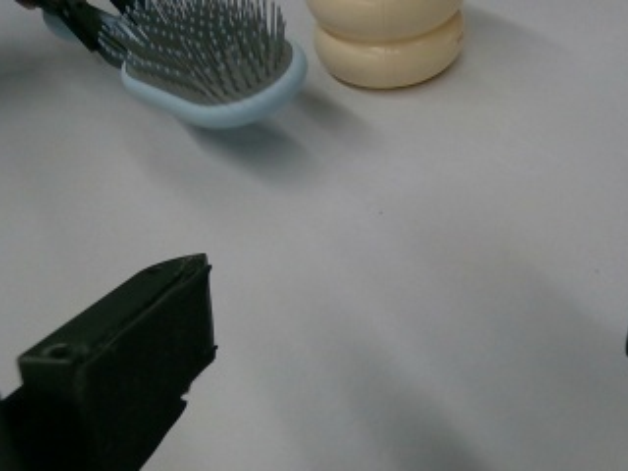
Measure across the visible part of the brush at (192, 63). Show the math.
Physical size ≈ 10.2 cm
Endpoints: (122, 63), (305, 63)
Size in pixels = 305 − 122 = 183 px
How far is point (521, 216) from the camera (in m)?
0.208
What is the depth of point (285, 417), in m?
0.160
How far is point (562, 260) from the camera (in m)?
0.191
